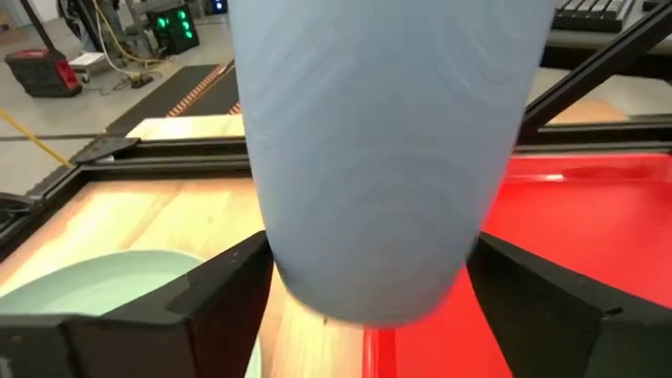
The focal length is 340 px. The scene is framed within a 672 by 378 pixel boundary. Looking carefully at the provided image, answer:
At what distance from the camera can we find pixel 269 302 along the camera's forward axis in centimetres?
27.5

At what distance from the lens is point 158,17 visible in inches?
158.27

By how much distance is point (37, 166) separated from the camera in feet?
7.431

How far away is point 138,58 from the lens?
3.922m

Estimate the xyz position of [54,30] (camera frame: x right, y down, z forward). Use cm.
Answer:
(-357.3, -202.4, 422.5)

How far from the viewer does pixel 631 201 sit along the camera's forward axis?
324 millimetres

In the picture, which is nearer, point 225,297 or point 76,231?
point 225,297

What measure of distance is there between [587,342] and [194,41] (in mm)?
5155

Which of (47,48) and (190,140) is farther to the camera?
(47,48)

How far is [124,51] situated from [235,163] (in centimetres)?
450.4

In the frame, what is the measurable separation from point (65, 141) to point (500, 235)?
3.177 meters

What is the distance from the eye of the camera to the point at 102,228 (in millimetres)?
367

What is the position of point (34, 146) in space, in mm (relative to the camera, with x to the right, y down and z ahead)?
(-2264, -340, 2498)

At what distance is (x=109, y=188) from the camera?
42.6 centimetres

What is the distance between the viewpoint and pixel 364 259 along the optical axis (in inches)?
3.30

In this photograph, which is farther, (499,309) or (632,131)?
(632,131)

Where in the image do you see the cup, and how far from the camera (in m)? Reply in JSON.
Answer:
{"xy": [389, 158], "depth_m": 0.069}

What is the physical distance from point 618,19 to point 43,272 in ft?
2.631
